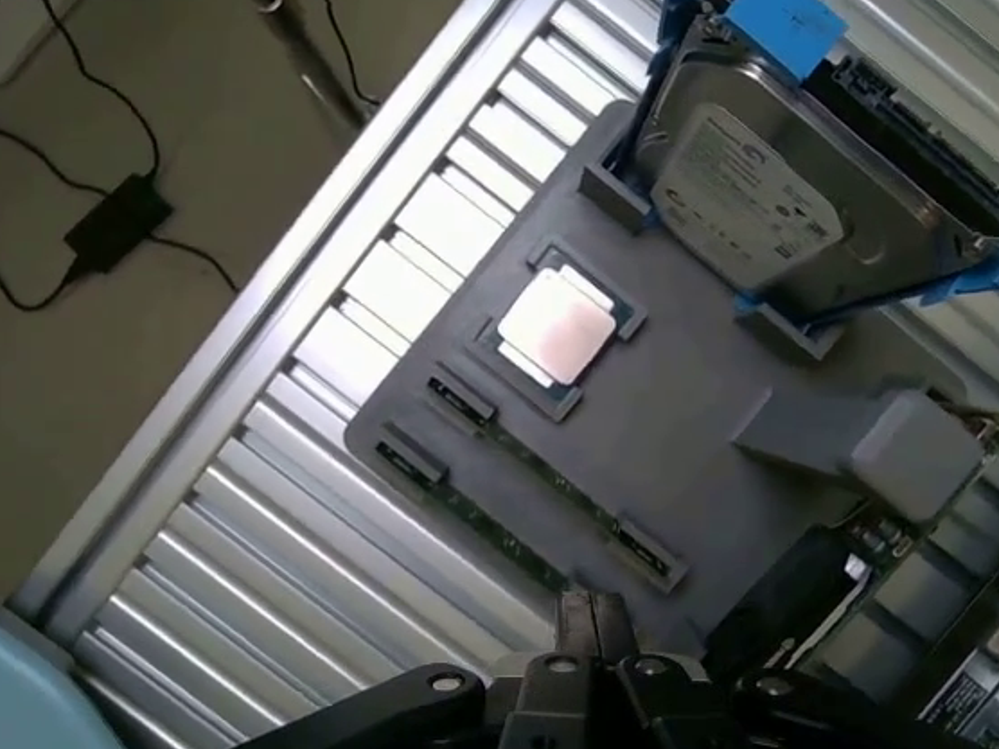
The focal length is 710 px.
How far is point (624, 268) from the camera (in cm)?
32.6
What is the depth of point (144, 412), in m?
1.188
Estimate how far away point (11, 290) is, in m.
1.177
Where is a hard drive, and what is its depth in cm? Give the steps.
Position in the image: (811, 189)
Endpoints: (673, 62), (922, 282)
Size in pixels = sqrt((922 - 673)^2 + (282 - 62)^2) = 332 px
True size ≈ 9.8 cm
Distance from the camera = focal length * true size / size in pixels = 710 * 9.8 / 332 = 21.0 cm
